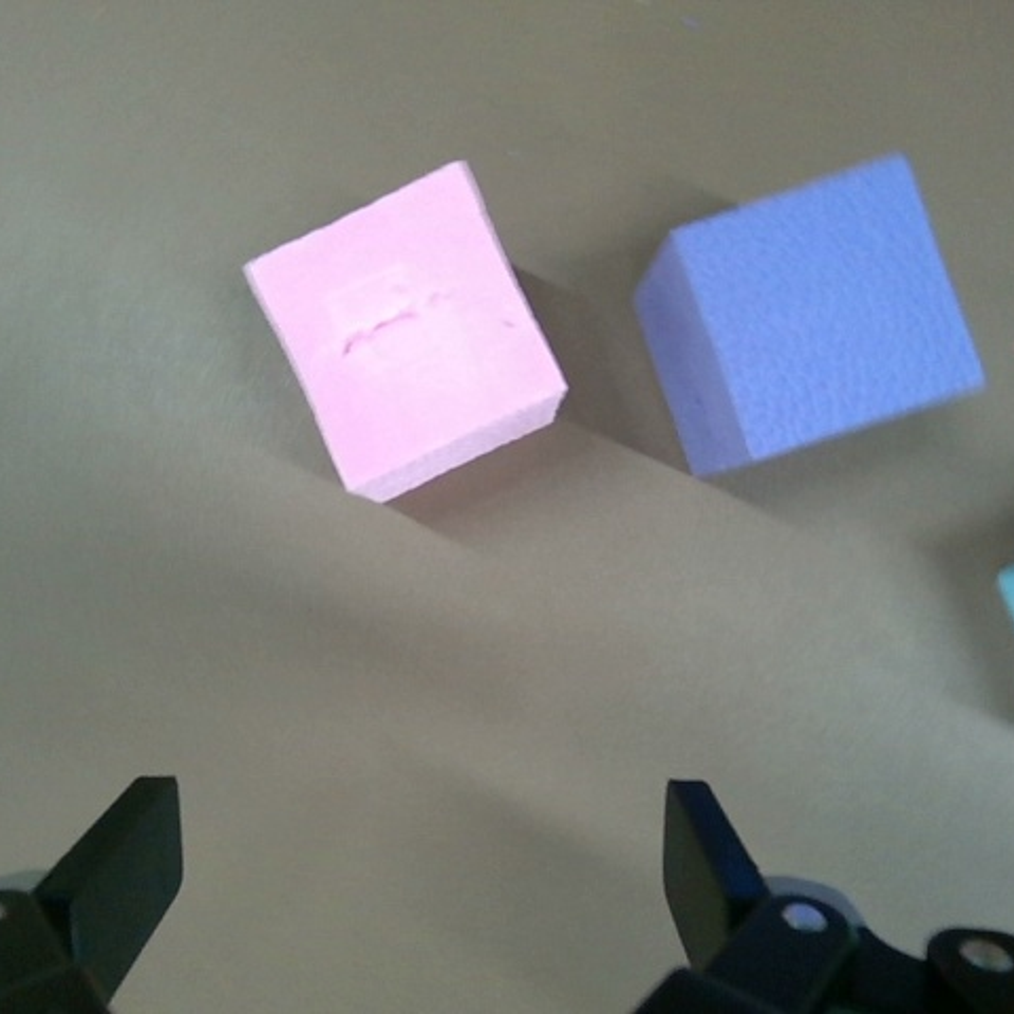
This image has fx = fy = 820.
**Coming at the pink block at (398,311) from the same side as the light blue block at (801,322): is that the left or right in the camera image?
Options: right | left**
right

**Would a robot be mistaken if it reported that the light blue block at (801,322) appears right of the pink block at (398,311) in the camera image?
Options: no | yes**
no

